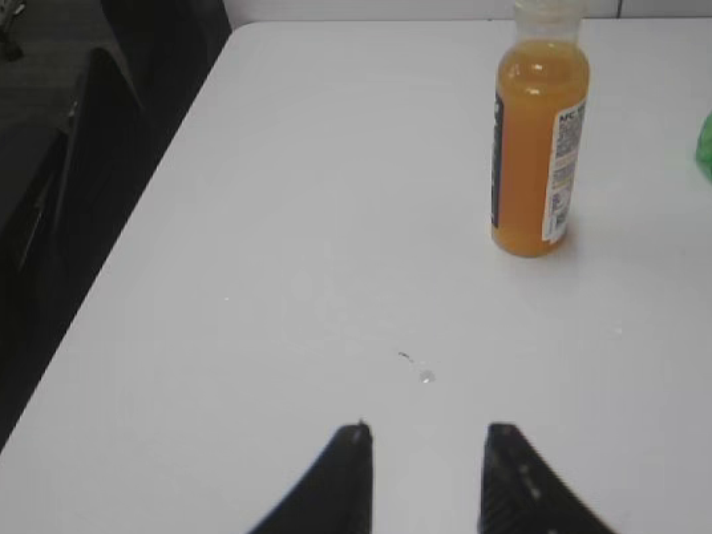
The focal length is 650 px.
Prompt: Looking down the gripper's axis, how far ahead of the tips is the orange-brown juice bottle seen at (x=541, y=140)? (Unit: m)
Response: 0.274

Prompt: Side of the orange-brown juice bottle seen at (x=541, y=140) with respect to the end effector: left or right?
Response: right

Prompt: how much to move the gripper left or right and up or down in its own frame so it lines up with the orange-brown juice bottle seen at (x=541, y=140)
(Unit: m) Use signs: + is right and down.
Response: 0.068, -0.028

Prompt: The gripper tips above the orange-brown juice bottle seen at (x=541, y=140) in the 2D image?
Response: no

